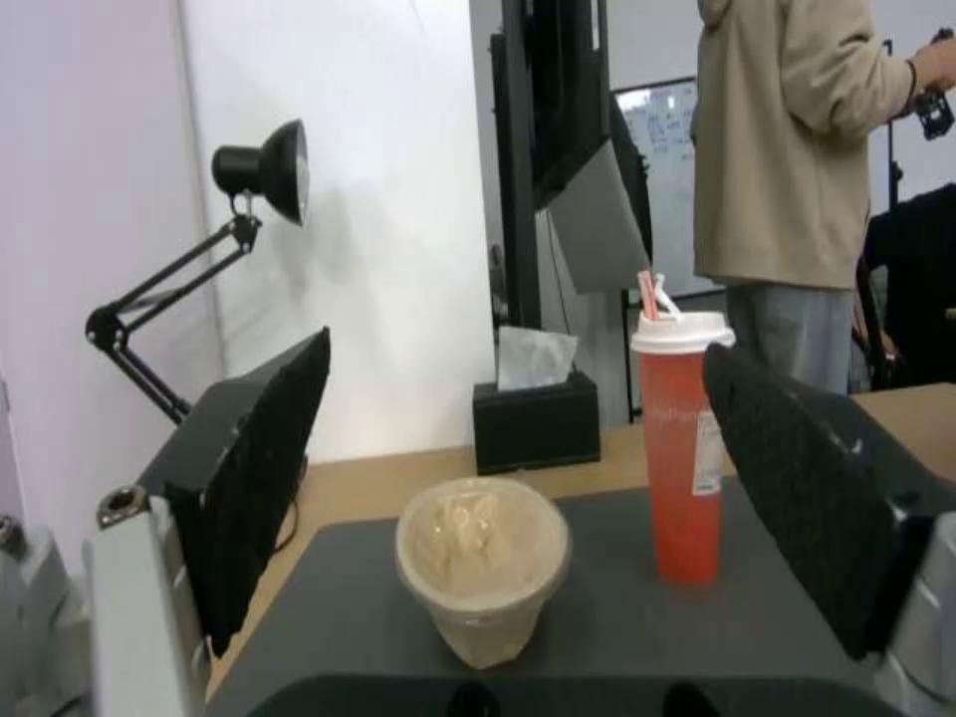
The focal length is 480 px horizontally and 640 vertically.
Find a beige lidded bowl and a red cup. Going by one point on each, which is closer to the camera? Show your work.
Beige lidded bowl: at (484, 558), depth ≈ 49.4 cm
Red cup: at (683, 452), depth ≈ 43.4 cm
Comparison: 43.4 < 49.4
Closer to the camera: red cup
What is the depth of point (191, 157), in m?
0.895
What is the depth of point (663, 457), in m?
0.447
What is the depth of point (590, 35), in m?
0.846
